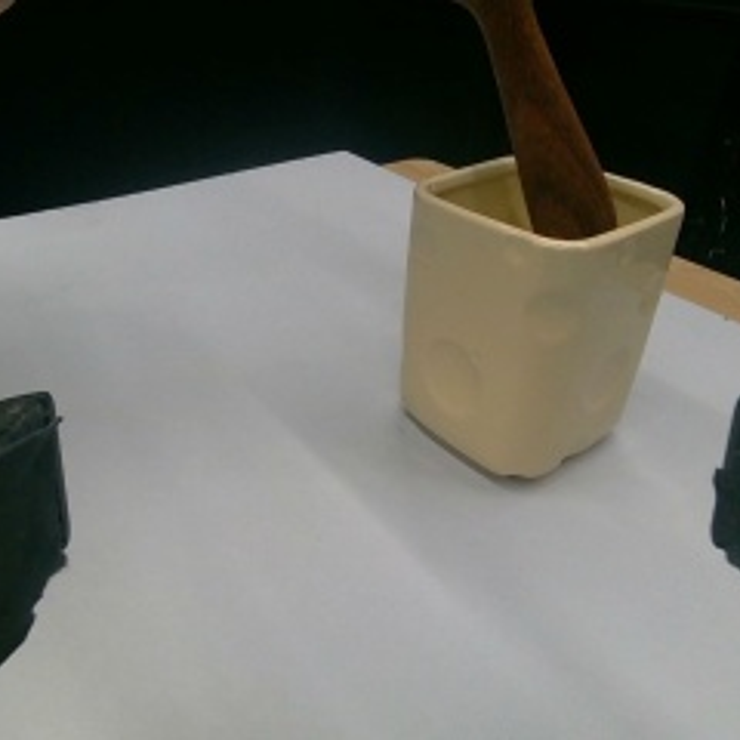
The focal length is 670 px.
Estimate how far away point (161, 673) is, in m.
0.210
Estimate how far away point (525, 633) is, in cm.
22.0
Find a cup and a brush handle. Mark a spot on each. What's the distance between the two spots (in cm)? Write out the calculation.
Cup: pixel (531, 306), depth ~ 22.8 cm
Brush handle: pixel (562, 177), depth ~ 23.7 cm
Gap in the image plane ~ 4.9 cm
Depth gap = 23.7 - 22.8 = 0.9 cm
Total distance = sqrt(gap in the image plane**2 + depth gap**2) = sqrt(4.9**2 + 0.9**2) = 5.0 cm
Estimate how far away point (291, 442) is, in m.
0.303
